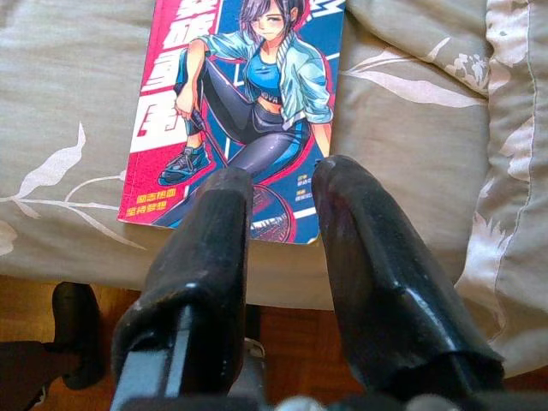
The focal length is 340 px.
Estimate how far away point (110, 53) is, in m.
0.261
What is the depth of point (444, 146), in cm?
25.2
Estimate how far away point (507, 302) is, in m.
0.200
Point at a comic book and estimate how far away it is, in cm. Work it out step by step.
Position in the image: (238, 86)
Edges: (138, 99), (331, 123)
Span in the image = √((331 - 138)² + (123 - 99)²) = 194 px
True span ≈ 14.4 cm
Distance = focal length × true span / span in the image = 340 × 14.4 / 194 = 25.2 cm
